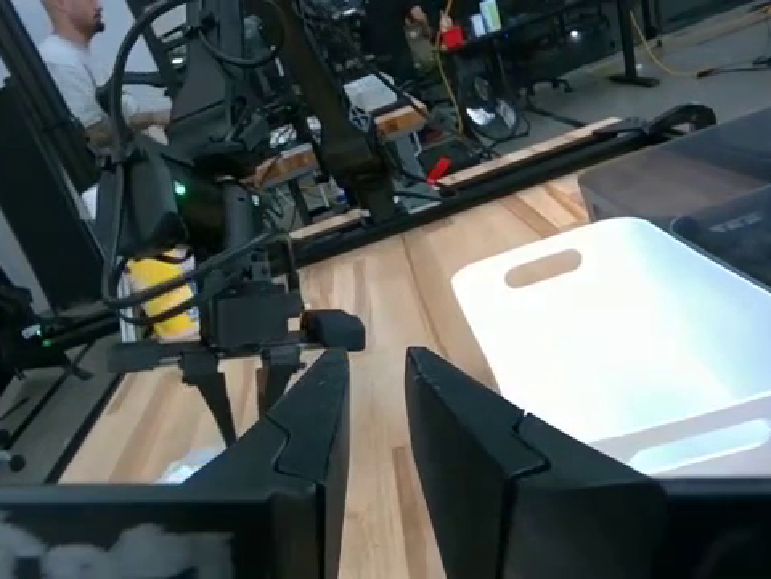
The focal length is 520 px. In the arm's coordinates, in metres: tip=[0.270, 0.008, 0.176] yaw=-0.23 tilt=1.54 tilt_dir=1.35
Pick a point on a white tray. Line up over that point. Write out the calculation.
White tray: at (662, 354)
Going straight down, the gripper lands: below the picture
Offset right in the picture ≈ 0.146 m
Offset up in the picture ≈ 0.209 m
Picture right, in the arm's axes = (cos(yaw), sin(yaw)) = (cos(-0.23), sin(-0.23)) = (0.974, -0.228)
Picture up, in the arm's axes = (-sin(yaw), cos(yaw)) = (0.228, 0.974)
Move = offset right × picture right + offset up × picture up = 0.146 × (0.974, -0.228) + 0.209 × (0.228, 0.974) = (0.190, 0.170) m
Target = tip + move = (0.270, 0.008) + (0.190, 0.170) = (0.460, 0.178) m
Distance to move = √(0.190² + 0.170²) = 0.255 m
Lined up before the move (within 0.02 m)? 0.255 ≥ 0.02, so no
